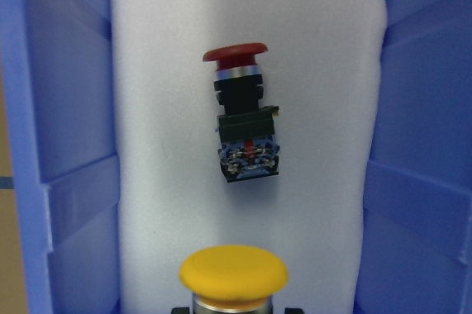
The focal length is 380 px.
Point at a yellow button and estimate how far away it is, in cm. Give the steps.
Pixel: (231, 273)
Endpoints: (179, 274), (287, 274)
Apparent size = 287 - 179 = 108 px
Actual size ≈ 3.9 cm
Distance = focal length * actual size / apparent size = 380 * 3.9 / 108 = 13.7 cm
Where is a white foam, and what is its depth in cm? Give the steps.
Pixel: (299, 213)
Endpoints: (120, 156), (367, 156)
Apparent size = 367 - 120 = 247 px
Actual size ≈ 16.7 cm
Distance = focal length * actual size / apparent size = 380 * 16.7 / 247 = 25.7 cm
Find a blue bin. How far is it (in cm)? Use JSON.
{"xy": [415, 292], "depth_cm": 20.6}
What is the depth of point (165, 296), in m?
0.28
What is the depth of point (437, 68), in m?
0.18
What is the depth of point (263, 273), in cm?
13.6
